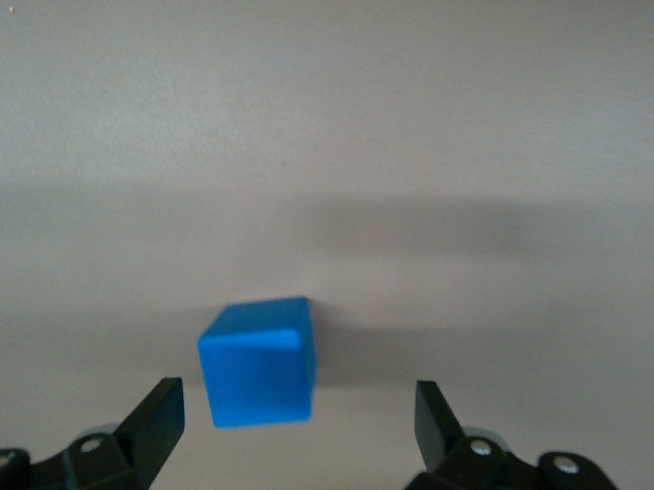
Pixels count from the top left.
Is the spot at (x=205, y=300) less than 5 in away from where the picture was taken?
No.
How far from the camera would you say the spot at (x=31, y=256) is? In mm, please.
About 225 mm.
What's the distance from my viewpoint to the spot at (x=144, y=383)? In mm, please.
About 238 mm.
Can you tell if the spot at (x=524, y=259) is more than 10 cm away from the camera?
Yes.
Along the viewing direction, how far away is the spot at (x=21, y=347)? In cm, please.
About 24 cm.
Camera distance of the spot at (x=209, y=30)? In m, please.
About 0.20 m.
